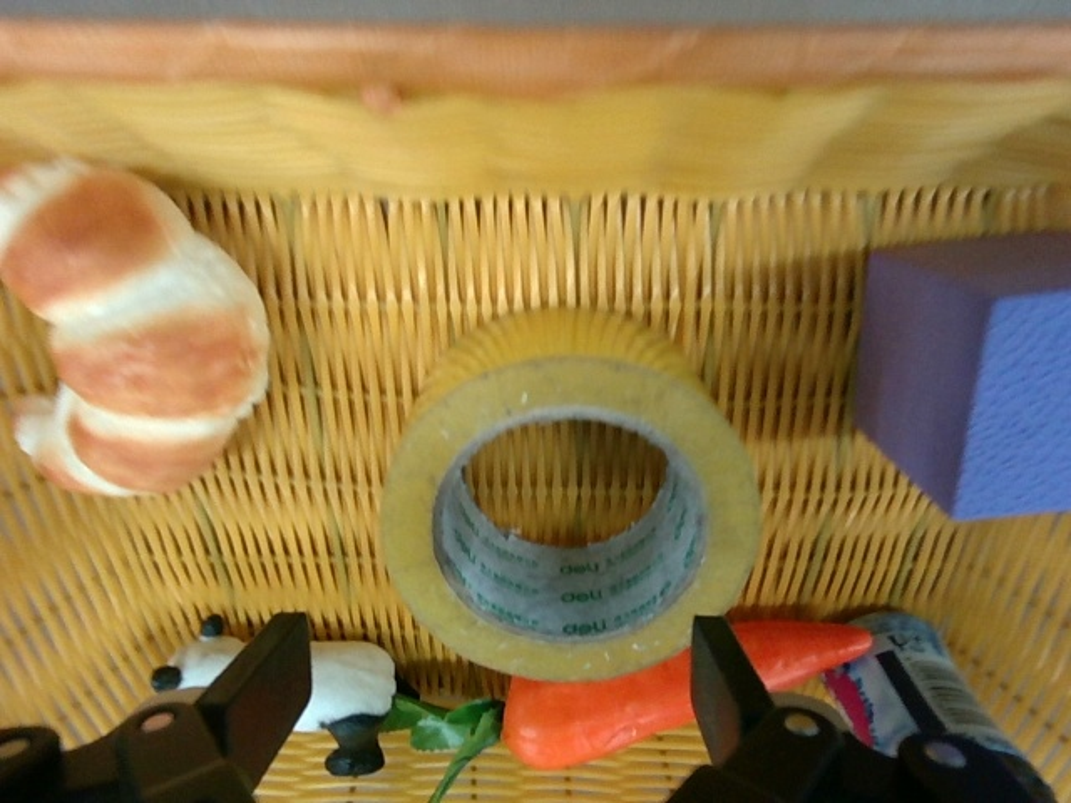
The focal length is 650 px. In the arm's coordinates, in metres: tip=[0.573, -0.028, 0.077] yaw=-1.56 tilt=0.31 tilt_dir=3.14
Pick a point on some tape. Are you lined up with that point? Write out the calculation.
Tape: at (529, 609)
Where the gripper would land: (512, 493)
Gap right in the image ≈ 0.006 m
Gap up in the image ≈ -0.024 m
Image right, in the arm's axes = (cos(yaw), sin(yaw)) = (cos(-1.56), sin(-1.56)) = (0.011, -1.000)
Image up, in the arm's axes = (-sin(yaw), cos(yaw)) = (1.000, 0.011)
Move = gap right × image right + gap up × image up = 0.006 × (0.011, -1.000) + (-0.024) × (1.000, 0.011) = (-0.024, -0.006) m
Target = tip + move = (0.573, -0.028) + (-0.024, -0.006) = (0.549, -0.034) m
Distance to move = √((-0.024)² + (-0.006)²) = 0.025 m
Lined up (within 0.02 m)? 0.025 ≥ 0.02, so no
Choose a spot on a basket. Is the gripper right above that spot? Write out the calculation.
Basket: at (705, 209)
Where the gripper would land: (512, 493)
Gap right in the image ≈ 0.063 m
Gap up in the image ≈ 0.099 m
Image right, in the arm's axes = (cos(yaw), sin(yaw)) = (cos(-1.56), sin(-1.56)) = (0.011, -1.000)
Image up, in the arm's axes = (-sin(yaw), cos(yaw)) = (1.000, 0.011)
Move = gap right × image right + gap up × image up = 0.063 × (0.011, -1.000) + 0.099 × (1.000, 0.011) = (0.100, -0.062) m
Target = tip + move = (0.573, -0.028) + (0.100, -0.062) = (0.673, -0.090) m
Distance to move = √(0.100² + (-0.062)²) = 0.118 m
Lined up (within 0.02 m)? 0.118 ≥ 0.02, so no
